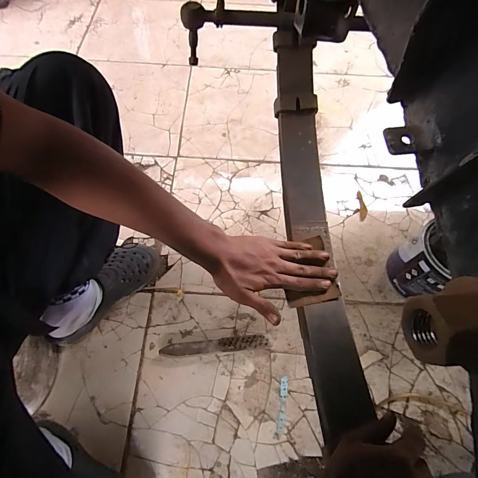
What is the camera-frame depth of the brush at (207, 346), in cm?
65.8
